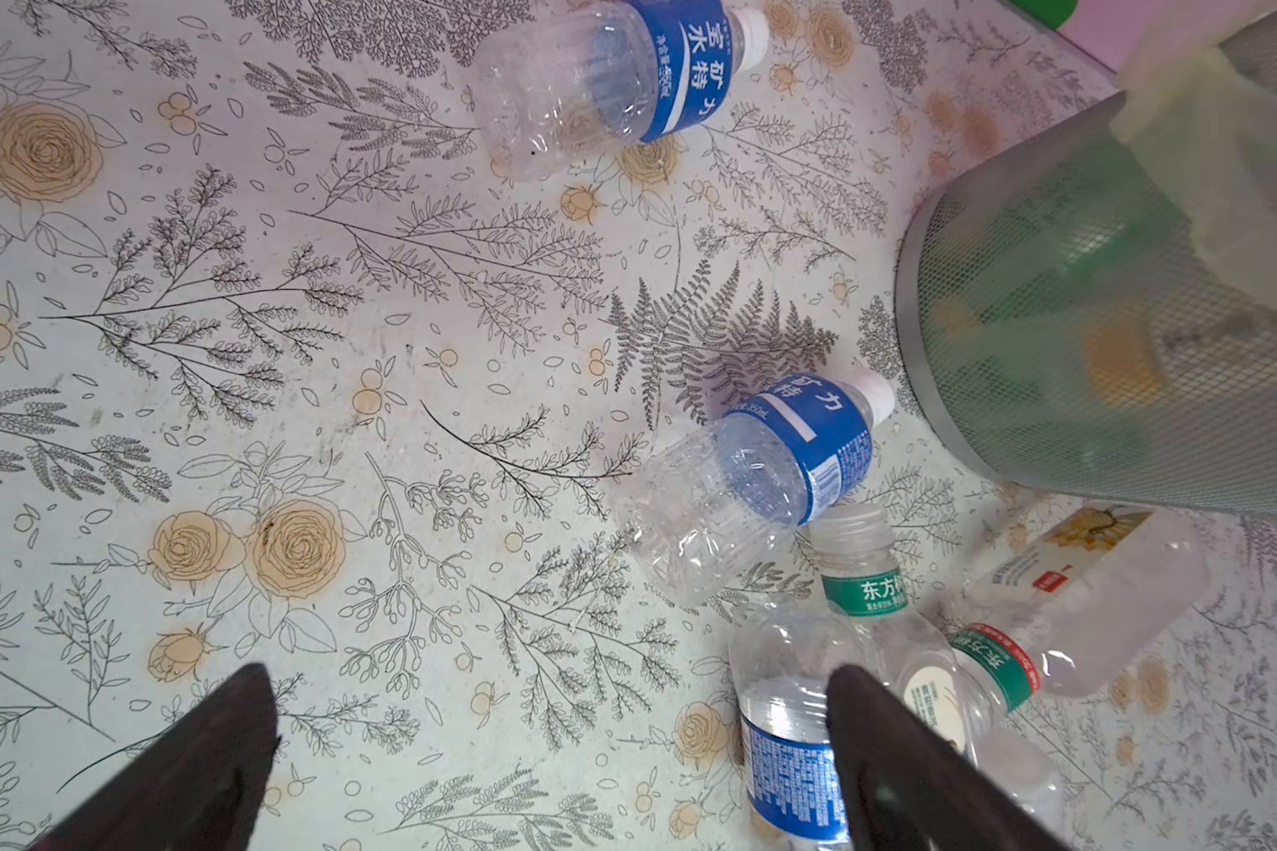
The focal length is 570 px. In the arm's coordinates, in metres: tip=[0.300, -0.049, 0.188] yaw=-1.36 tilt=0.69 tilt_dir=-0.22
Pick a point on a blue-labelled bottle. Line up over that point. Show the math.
Blue-labelled bottle: pixel (592, 80)
Spot straight below the gripper: (421, 552)
Offset right in the picture ≈ 0.062 m
Offset up in the picture ≈ 0.194 m
Picture right, in the arm's axes = (cos(yaw), sin(yaw)) = (cos(-1.36), sin(-1.36)) = (0.209, -0.978)
Picture up, in the arm's axes = (-sin(yaw), cos(yaw)) = (0.978, 0.209)
Move = offset right × picture right + offset up × picture up = 0.062 × (0.209, -0.978) + 0.194 × (0.978, 0.209) = (0.203, -0.020) m
Goal = tip + move = (0.300, -0.049) + (0.203, -0.020) = (0.503, -0.069) m
Length of the move = √(0.203² + (-0.020)²) = 0.204 m
Lined up before the move (within 0.02 m)? 0.204 ≥ 0.02, so no
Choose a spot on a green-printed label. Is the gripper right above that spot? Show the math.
Green-printed label: pixel (869, 594)
Spot straight below the gripper: (421, 552)
Offset right in the picture ≈ 0.225 m
Offset up in the picture ≈ -0.027 m
Picture right, in the arm's axes = (cos(yaw), sin(yaw)) = (cos(-1.36), sin(-1.36)) = (0.209, -0.978)
Picture up, in the arm's axes = (-sin(yaw), cos(yaw)) = (0.978, 0.209)
Move = offset right × picture right + offset up × picture up = 0.225 × (0.209, -0.978) + (-0.027) × (0.978, 0.209) = (0.021, -0.226) m
Goal = tip + move = (0.300, -0.049) + (0.021, -0.226) = (0.321, -0.275) m
Length of the move = √(0.021² + (-0.226)²) = 0.227 m
Lined up (within 0.02 m)? 0.227 ≥ 0.02, so no
